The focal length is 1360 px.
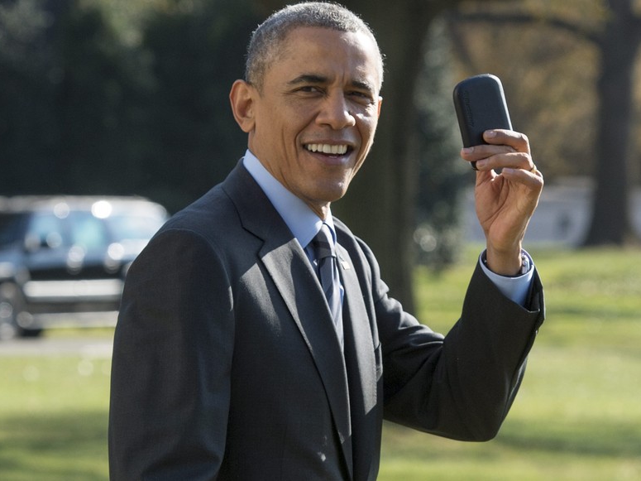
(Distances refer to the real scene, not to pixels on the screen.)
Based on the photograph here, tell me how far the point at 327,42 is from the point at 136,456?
35.8 inches

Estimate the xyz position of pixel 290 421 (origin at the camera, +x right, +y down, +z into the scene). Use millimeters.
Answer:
(-57, 346, 2610)

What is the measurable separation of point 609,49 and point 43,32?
631 inches

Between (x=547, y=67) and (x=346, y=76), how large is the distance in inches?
1771

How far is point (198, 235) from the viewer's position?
2.60 m

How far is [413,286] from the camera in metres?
11.7

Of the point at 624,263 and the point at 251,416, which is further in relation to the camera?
the point at 624,263

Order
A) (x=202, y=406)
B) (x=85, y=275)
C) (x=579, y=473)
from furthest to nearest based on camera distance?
(x=85, y=275), (x=579, y=473), (x=202, y=406)

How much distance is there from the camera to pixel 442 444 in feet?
34.8

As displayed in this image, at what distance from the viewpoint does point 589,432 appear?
448 inches

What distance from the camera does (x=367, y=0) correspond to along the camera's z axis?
10.8 meters

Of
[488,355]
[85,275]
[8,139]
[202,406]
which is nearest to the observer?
[202,406]

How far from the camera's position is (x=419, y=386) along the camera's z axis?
3.10 m

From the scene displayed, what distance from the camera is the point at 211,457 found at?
2480 mm

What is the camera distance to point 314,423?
2.64m

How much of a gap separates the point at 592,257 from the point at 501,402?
35571 millimetres

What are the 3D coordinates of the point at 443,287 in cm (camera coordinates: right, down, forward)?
(266, 102, 2948)

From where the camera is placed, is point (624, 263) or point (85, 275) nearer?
point (85, 275)

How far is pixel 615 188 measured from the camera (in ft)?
136

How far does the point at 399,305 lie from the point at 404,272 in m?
8.22

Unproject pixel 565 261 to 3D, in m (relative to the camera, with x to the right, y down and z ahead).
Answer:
(6.59, 0.56, 36.68)

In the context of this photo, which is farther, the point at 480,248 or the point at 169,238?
the point at 480,248

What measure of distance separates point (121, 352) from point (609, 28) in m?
38.2
